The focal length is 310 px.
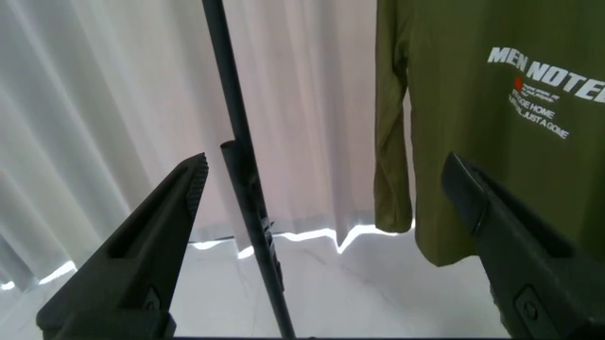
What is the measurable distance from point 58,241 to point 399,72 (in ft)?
4.613

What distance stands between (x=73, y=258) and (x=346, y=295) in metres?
1.102

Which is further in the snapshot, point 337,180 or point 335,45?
point 337,180

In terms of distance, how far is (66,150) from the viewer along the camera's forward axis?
1.072m

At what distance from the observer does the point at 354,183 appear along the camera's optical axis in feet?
3.910

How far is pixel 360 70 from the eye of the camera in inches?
38.46

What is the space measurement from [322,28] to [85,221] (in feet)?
3.687

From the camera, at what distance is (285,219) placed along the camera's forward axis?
127.9 cm

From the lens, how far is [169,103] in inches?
40.43

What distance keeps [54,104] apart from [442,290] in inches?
54.94

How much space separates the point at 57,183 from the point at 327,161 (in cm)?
98.3

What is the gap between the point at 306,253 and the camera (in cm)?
120.3

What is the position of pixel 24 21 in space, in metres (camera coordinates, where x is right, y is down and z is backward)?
(-0.771, -0.441, -0.888)

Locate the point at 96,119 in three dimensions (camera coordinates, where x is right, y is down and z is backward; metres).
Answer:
(-0.659, -0.184, -1.035)

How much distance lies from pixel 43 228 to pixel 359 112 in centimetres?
127.5

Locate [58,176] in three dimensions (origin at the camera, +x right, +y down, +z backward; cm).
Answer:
(-84.5, 0.6, -111.1)

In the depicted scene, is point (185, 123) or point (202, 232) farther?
point (202, 232)

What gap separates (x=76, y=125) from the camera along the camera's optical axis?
1041 mm

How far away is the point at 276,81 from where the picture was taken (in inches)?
39.54

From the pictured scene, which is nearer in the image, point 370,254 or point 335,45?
point 335,45

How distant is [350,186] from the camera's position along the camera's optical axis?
3.919 feet
